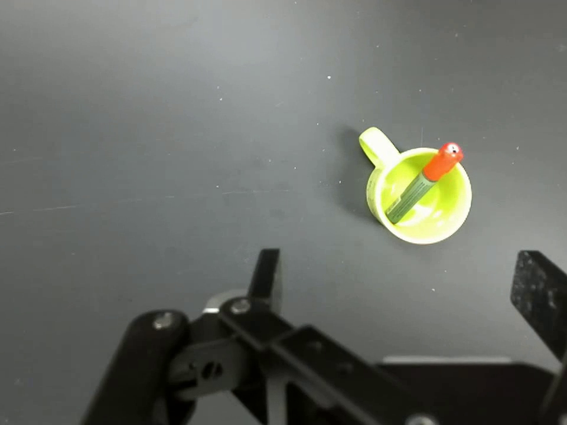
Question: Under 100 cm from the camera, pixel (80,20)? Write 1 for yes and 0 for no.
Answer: 1

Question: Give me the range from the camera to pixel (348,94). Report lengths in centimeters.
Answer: 47.3 cm

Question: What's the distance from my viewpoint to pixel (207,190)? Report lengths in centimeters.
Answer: 49.7 cm

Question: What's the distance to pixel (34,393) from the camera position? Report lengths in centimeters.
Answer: 53.7 cm

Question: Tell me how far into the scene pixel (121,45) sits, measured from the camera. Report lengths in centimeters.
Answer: 49.1 cm

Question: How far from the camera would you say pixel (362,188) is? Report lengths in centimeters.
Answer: 48.1 cm

